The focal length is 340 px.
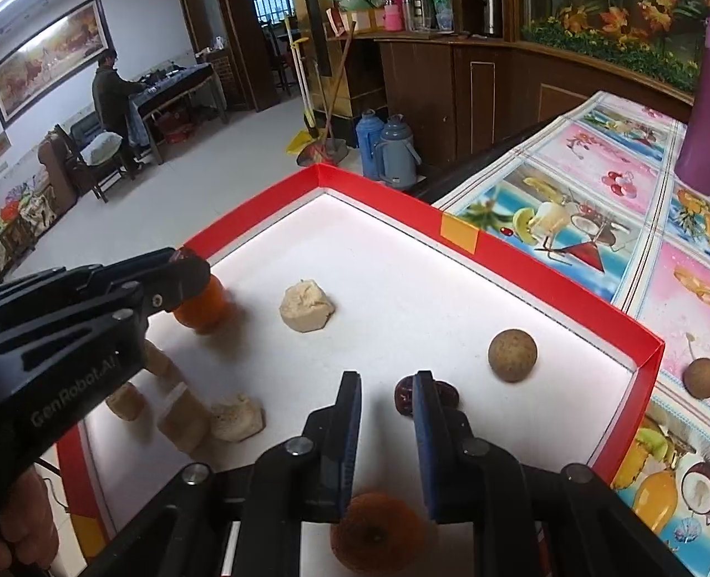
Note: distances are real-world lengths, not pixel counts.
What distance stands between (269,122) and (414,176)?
1855 mm

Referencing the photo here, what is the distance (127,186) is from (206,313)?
336.5cm

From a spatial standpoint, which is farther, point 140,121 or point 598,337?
point 140,121

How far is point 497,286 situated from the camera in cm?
17.4

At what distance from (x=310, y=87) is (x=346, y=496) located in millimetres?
2312

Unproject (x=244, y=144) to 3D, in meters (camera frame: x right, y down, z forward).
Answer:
(-0.909, -1.158, 2.491)

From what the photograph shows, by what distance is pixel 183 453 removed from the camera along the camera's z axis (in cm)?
14.0

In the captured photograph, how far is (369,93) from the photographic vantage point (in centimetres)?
181.7

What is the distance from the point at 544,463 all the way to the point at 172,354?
204mm

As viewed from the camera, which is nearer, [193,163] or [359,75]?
[359,75]

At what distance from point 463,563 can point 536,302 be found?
127mm

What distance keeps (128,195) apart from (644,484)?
331.2cm

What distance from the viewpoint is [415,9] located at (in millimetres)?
1194

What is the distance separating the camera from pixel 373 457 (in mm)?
127

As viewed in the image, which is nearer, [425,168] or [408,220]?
[408,220]

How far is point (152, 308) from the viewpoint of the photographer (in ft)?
0.39

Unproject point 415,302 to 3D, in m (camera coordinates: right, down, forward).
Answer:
(0.031, 0.007, 0.177)

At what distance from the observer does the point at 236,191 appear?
1938 mm

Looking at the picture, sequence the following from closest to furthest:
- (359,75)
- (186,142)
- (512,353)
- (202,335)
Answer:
(512,353) → (202,335) → (359,75) → (186,142)

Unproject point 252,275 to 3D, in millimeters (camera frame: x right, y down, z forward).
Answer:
(-67, -9, 217)

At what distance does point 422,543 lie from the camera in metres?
0.09

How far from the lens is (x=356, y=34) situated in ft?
4.54

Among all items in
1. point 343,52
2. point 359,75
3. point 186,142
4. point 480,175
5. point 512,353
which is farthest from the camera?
point 186,142
